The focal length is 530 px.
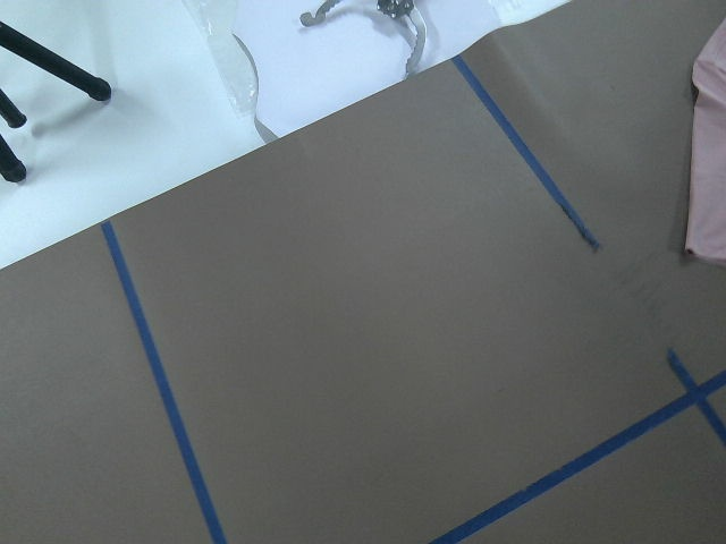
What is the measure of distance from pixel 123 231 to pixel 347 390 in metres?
0.27

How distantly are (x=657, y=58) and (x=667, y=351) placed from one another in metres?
0.32

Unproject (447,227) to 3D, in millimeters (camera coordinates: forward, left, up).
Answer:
(502, -80, 46)

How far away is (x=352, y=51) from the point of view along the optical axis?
2.308ft

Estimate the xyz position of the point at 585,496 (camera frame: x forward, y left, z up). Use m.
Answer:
(0.419, -0.177, -0.177)

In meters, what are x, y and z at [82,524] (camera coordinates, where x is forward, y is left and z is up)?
(0.426, 0.228, -0.202)

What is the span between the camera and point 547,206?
50.6 centimetres

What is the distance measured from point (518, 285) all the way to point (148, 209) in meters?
0.36

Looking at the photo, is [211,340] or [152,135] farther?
[152,135]

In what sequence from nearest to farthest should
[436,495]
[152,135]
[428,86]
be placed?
[436,495] < [428,86] < [152,135]

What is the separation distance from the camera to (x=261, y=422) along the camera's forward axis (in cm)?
44.8

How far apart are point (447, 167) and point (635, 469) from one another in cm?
31.4

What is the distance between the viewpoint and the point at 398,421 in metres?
0.45

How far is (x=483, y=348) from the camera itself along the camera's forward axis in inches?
18.22

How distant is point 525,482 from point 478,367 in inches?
3.85

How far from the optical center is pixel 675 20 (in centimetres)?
57.6

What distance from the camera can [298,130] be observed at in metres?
0.55

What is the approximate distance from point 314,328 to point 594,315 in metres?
0.25

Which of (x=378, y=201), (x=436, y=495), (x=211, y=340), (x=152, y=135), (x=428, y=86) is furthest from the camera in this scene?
(x=152, y=135)

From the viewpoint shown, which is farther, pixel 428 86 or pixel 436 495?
pixel 428 86

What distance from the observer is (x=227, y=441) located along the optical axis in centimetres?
44.4

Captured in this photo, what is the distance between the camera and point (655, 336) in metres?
0.46

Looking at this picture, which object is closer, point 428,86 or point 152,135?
point 428,86
